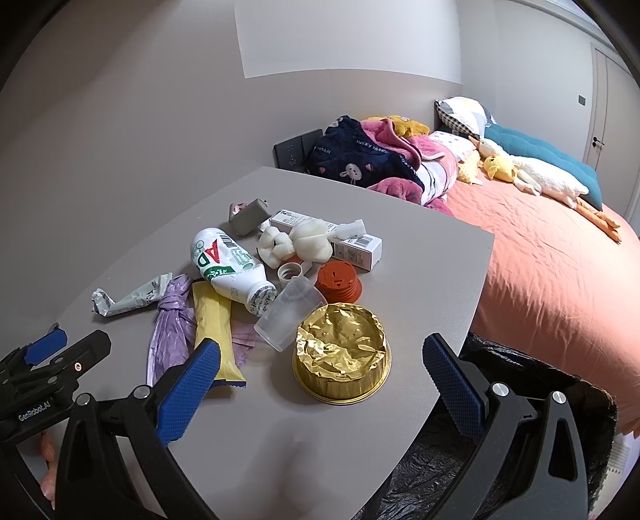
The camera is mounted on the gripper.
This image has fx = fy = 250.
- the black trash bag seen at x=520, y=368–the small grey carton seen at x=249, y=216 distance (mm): 430
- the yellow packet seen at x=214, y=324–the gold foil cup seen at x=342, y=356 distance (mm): 114
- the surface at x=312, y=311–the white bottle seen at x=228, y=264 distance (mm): 107
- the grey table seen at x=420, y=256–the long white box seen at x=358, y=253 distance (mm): 79
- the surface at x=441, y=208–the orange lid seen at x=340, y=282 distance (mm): 594
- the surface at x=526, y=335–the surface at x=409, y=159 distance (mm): 649
